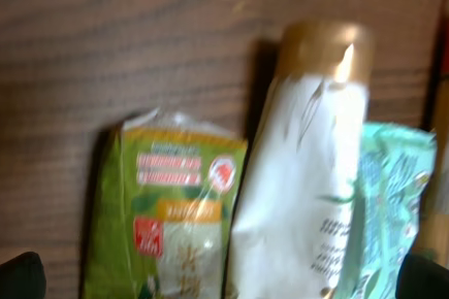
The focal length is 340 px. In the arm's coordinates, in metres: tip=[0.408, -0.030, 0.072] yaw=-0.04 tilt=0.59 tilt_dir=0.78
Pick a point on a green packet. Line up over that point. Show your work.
Green packet: at (173, 162)
Spot straight below the gripper: (173, 237)
Error right in the image ≈ 0.001 m
Error up in the image ≈ 0.028 m
Image right, in the arm's axes = (cos(yaw), sin(yaw)) = (cos(-0.04), sin(-0.04)) = (0.999, -0.040)
Image up, in the arm's axes = (-sin(yaw), cos(yaw)) = (0.040, 0.999)
Move = error right × image right + error up × image up = 0.001 × (0.999, -0.040) + 0.028 × (0.040, 0.999) = (0.002, 0.028) m
Target = tip + move = (0.408, -0.030) + (0.002, 0.028) = (0.410, -0.002) m
Length of the move = √(0.002² + 0.028²) = 0.028 m
Already lined up (within 0.02 m)? 0.028 ≥ 0.02, so no
